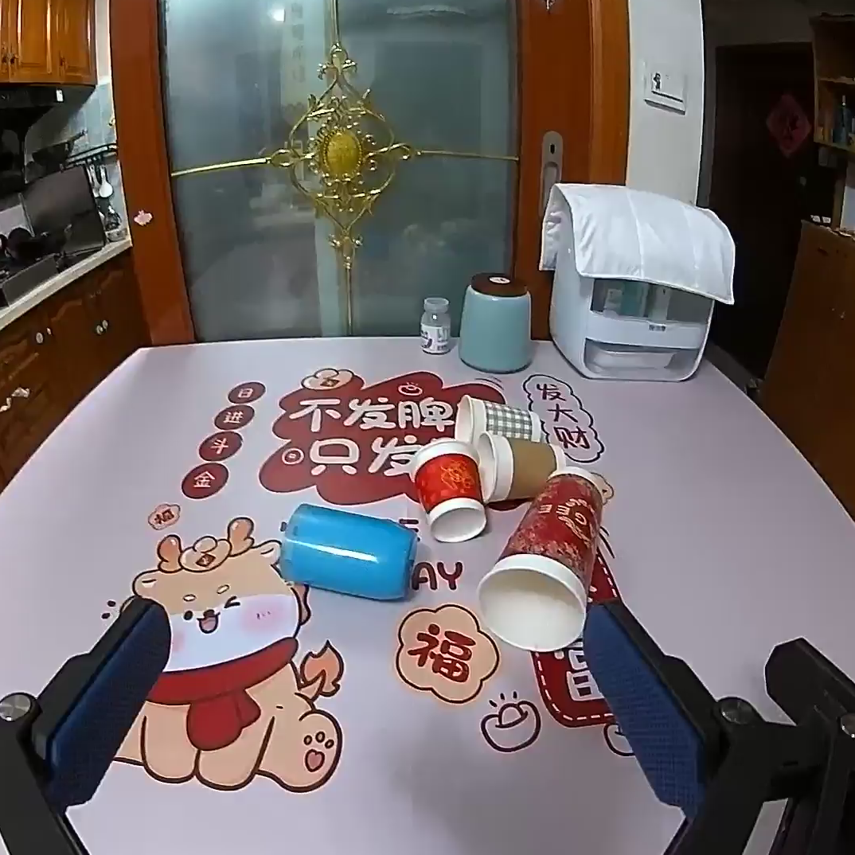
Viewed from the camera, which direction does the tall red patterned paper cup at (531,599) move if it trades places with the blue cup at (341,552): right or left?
Left
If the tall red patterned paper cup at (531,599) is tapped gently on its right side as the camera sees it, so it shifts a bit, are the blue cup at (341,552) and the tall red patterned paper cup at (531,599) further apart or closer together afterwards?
Closer together
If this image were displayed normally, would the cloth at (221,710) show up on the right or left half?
Left
